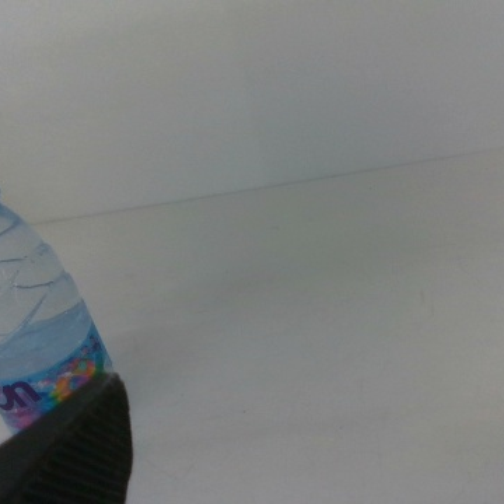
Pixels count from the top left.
Please say whether the bottle @ column 23, row 321 lies to the right of the robot's hand.
[A] Yes
[B] No
-> B
Forward gap along the gripper's axis between gripper tips and the bottle @ column 23, row 321?
[A] 4.0 cm
[B] 8.7 cm
[C] 19.0 cm
-> C
